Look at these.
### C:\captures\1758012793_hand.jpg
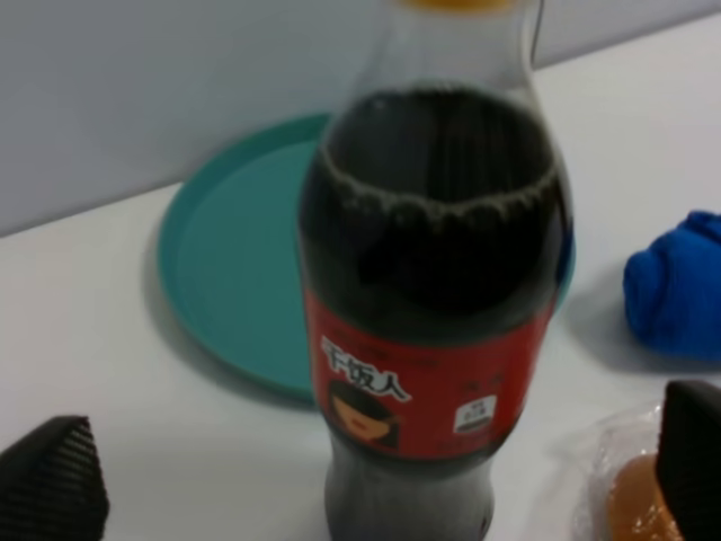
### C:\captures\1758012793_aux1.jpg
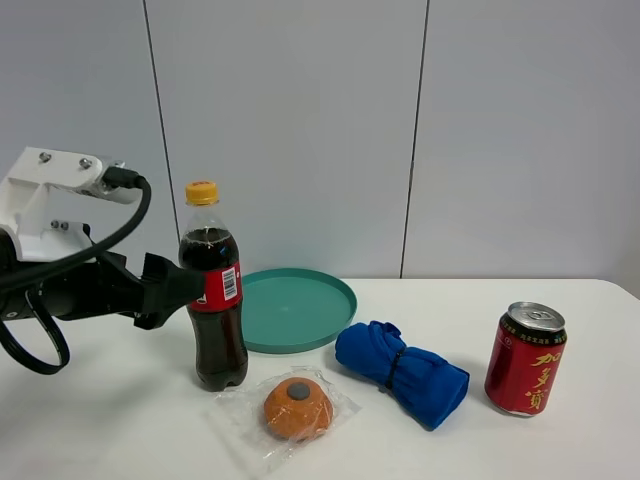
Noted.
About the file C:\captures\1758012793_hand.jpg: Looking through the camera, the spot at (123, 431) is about 27.0 cm away.
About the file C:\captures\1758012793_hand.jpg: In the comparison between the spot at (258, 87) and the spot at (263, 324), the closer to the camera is the spot at (263, 324).
